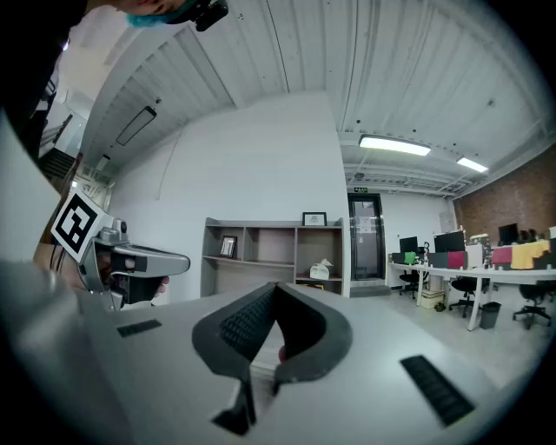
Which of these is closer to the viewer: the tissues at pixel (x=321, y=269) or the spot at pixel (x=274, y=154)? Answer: the tissues at pixel (x=321, y=269)
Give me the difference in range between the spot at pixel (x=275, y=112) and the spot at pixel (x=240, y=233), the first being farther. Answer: 21.3 cm
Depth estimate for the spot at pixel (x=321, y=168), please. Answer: 89.3 cm
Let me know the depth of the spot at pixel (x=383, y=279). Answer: 257.6 cm
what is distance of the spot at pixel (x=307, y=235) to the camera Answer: 81.6 cm
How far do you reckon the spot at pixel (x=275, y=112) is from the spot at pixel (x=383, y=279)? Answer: 396.5 cm
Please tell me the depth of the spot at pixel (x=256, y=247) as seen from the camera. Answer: 86.7 cm
